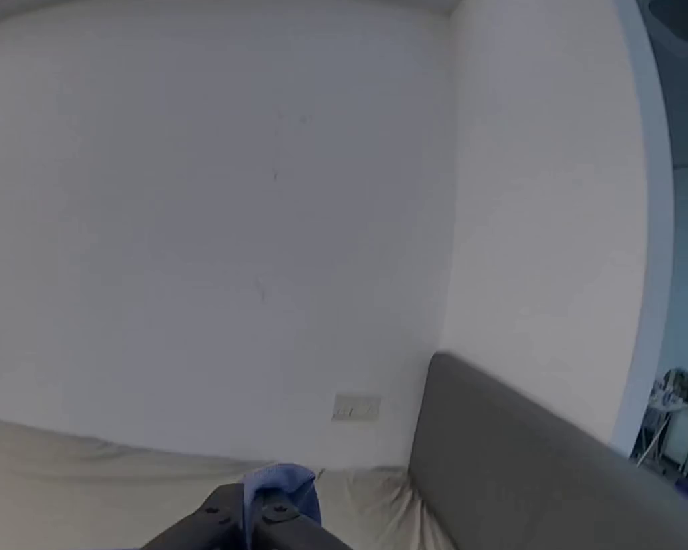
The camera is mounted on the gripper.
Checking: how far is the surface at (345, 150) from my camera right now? 1.31 m
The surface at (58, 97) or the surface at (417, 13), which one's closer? The surface at (58, 97)
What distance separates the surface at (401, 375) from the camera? 1.37 m
